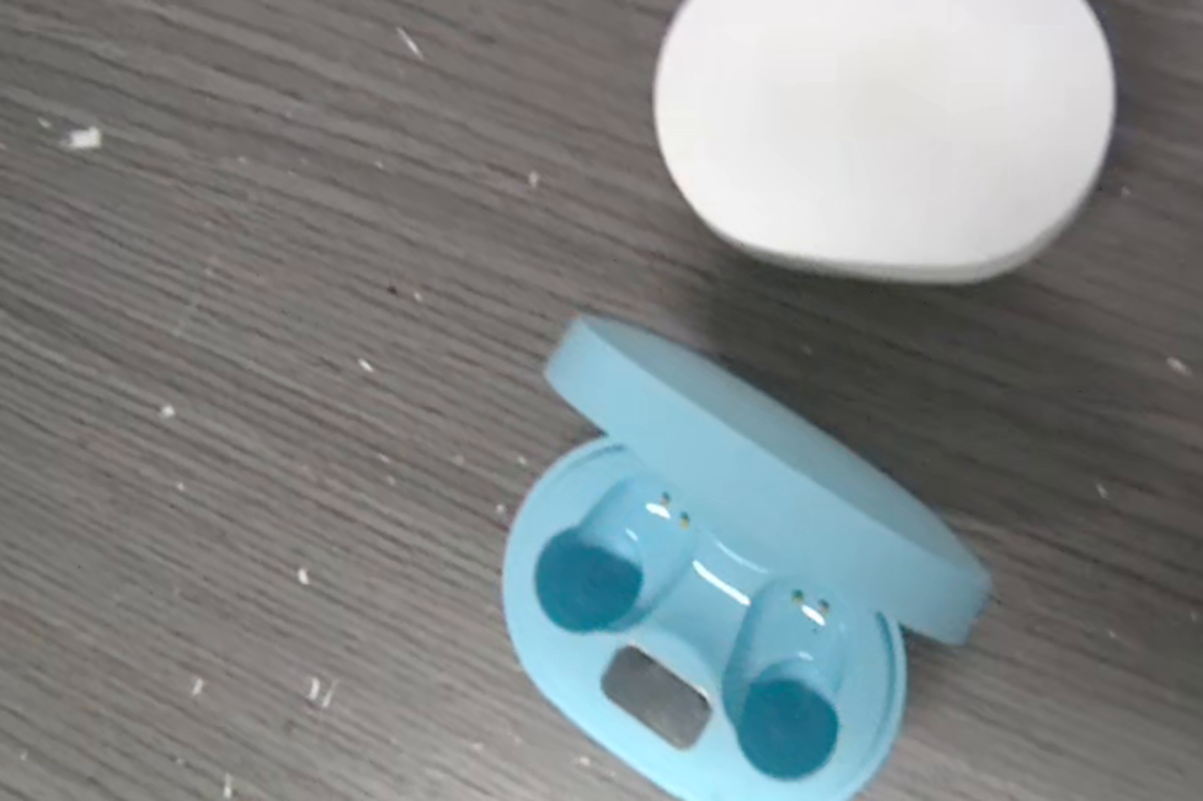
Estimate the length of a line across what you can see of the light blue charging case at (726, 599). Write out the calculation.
True span ≈ 5.8 cm
Opposite edges: (542, 476), (901, 715)
Span in the image = √((901 − 542)² + (715 − 476)²) = 431 px
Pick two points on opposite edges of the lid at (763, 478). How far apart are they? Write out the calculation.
True span ≈ 5.5 cm
Opposite edges: (563, 341), (973, 622)
Span in the image = √((973 − 563)² + (622 − 341)²) = 497 px
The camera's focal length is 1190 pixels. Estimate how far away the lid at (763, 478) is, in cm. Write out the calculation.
Depth = focal length × true span ÷ span in the image = 1190 × 5.5 ÷ 497 = 13.2 cm
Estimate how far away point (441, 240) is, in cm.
19.2
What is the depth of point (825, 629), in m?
0.163
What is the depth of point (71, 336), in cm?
20.5
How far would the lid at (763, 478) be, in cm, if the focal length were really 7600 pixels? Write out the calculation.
Depth = focal length × true span ÷ span in the image = 7600 × 5.5 ÷ 497 = 84.1 cm
